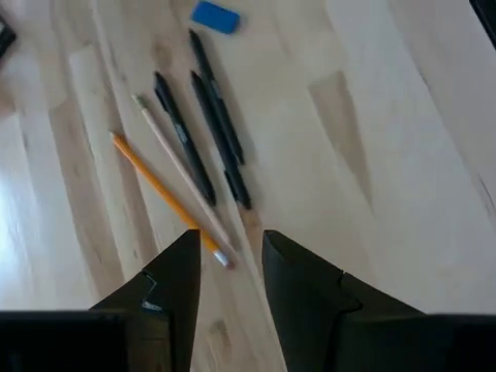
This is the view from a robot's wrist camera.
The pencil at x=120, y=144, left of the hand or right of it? left
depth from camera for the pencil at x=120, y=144 34.7 centimeters
